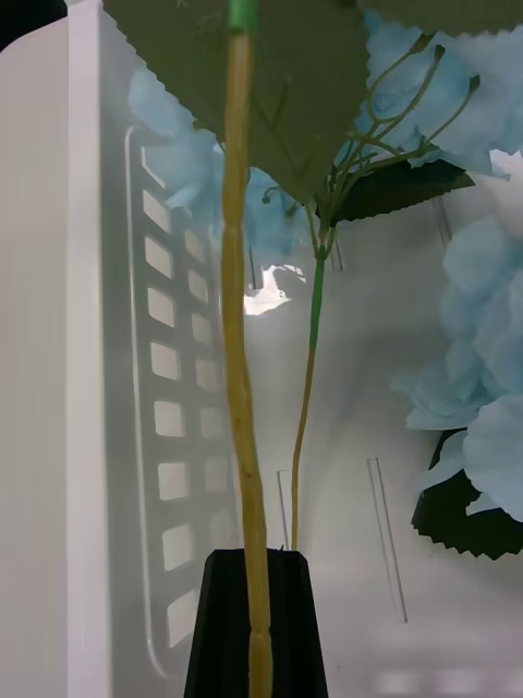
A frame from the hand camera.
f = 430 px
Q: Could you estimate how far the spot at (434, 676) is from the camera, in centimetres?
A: Approximately 18.5 cm.
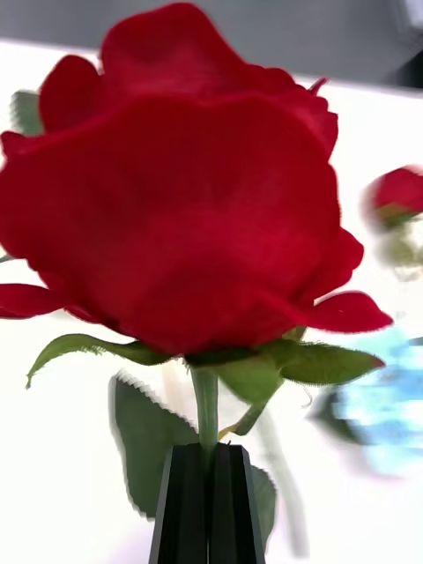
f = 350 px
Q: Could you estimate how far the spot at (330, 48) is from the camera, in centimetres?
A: Approximately 180.3 cm.
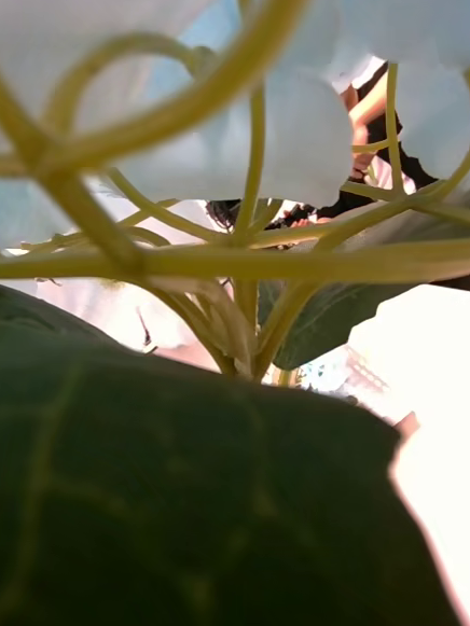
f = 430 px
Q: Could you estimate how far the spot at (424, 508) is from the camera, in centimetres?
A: Approximately 42.3 cm.
